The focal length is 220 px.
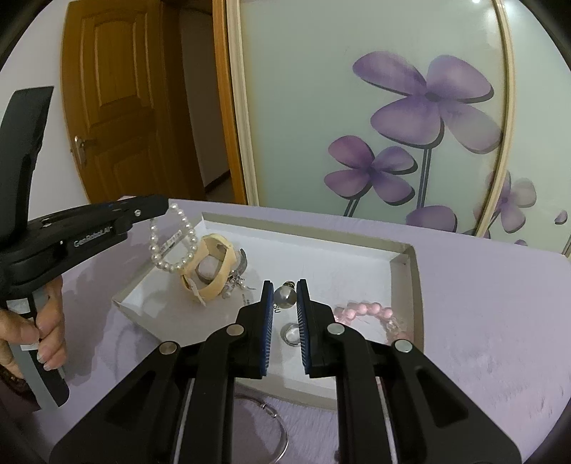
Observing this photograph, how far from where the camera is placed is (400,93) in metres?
0.429

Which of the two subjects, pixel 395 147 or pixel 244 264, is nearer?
pixel 244 264

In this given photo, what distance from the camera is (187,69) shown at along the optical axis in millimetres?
1379

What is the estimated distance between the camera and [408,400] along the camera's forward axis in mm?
43

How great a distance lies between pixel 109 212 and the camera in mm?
82

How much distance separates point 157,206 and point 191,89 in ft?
6.480

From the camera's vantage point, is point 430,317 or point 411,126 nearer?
point 430,317

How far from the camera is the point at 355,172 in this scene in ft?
1.991

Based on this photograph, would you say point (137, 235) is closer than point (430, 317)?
No

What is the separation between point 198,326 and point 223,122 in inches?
23.87

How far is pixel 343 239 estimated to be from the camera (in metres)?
0.257

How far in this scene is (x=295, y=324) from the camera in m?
0.188

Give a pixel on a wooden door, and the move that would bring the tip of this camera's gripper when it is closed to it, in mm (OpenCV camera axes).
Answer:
(118,106), offset (-1020, -800, 762)

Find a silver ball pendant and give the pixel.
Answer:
(284, 296)

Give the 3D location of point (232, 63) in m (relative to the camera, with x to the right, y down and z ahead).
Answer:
(-0.152, -0.491, 0.492)

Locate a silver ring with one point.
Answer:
(291,333)

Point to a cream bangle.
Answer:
[211,271]

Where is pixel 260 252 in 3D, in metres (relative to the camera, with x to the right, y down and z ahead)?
(-0.030, 0.027, 0.273)

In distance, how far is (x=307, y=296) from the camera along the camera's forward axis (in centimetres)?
10.3

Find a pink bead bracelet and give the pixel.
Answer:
[371,317]

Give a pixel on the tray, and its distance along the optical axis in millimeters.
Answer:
[403, 271], 223 millimeters

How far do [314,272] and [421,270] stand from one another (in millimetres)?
134

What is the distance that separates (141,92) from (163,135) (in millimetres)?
397
